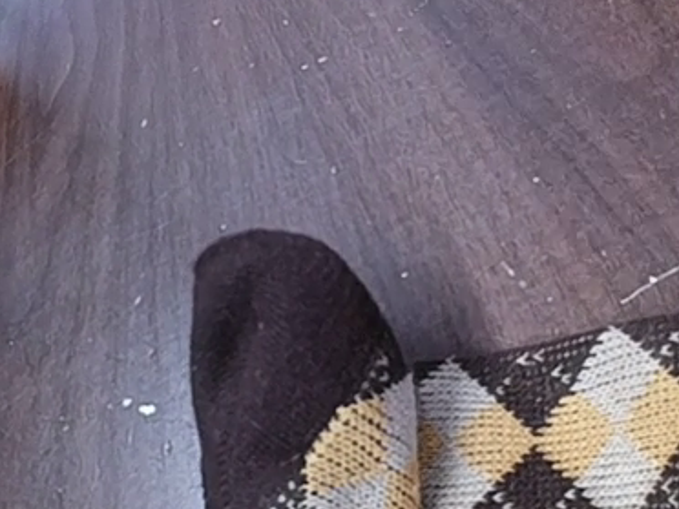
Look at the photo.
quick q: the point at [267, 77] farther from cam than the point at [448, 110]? Yep
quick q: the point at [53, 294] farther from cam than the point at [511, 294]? Yep
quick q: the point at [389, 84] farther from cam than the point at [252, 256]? Yep
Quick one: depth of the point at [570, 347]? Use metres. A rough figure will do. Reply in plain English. It's about 0.10 m away.
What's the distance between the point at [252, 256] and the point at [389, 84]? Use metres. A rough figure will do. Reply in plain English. It comes to 0.08 m.
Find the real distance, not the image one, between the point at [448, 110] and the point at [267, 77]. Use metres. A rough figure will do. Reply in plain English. 0.06 m
